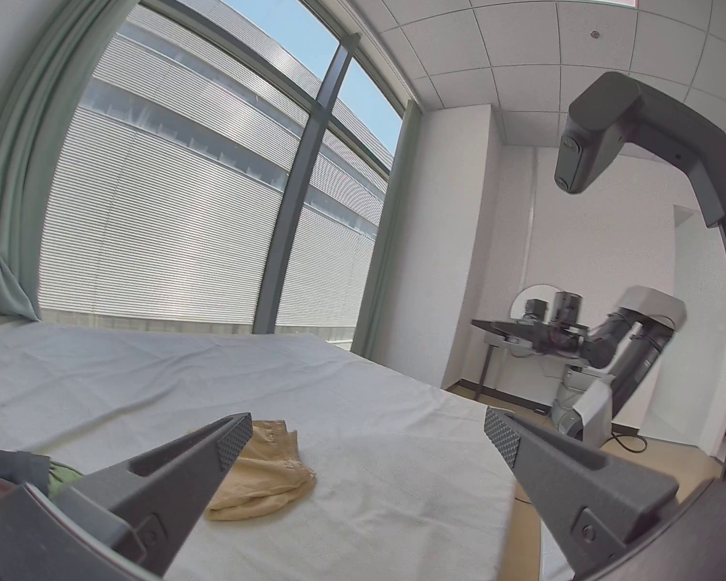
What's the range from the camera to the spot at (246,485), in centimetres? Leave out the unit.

36.0

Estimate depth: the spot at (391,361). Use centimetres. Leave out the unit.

227.9

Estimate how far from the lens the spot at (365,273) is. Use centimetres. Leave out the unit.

235.9

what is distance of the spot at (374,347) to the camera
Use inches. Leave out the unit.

93.7

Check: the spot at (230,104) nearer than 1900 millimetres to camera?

Yes.

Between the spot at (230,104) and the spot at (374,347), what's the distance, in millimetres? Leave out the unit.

2237

